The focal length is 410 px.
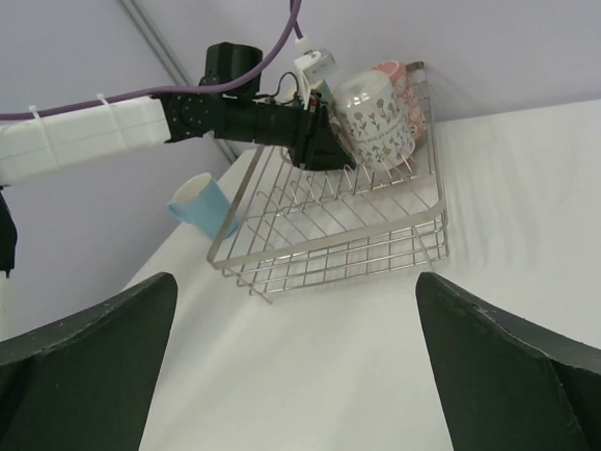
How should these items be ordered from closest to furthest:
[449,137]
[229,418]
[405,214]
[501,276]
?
[501,276] → [229,418] → [405,214] → [449,137]

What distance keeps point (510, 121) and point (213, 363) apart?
57.4cm

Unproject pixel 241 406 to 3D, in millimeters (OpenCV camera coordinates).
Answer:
(-69, 211, 473)

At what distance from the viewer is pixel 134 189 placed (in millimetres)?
906

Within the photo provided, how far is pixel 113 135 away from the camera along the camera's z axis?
43.7 cm

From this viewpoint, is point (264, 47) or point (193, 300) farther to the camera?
point (264, 47)

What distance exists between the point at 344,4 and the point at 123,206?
0.60 m

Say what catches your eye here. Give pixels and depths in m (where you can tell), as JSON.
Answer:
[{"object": "dish rack", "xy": [335, 258], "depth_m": 0.587}, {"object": "light blue cup", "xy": [199, 203], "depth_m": 0.723}, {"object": "pink cup", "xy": [393, 72]}, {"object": "upright tines", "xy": [315, 195], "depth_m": 0.727}]

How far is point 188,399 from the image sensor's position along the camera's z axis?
1.706 feet

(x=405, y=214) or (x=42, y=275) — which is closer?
(x=405, y=214)

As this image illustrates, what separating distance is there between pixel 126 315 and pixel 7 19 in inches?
34.05

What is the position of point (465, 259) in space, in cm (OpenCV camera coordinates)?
(19.5, 4.0, 47.7)

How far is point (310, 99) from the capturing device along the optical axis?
52.4 centimetres

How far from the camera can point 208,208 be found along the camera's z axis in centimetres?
73.3

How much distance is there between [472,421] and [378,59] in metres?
0.70

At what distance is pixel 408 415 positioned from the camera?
1.237 ft

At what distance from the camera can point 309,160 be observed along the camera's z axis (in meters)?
0.56

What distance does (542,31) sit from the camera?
558 millimetres
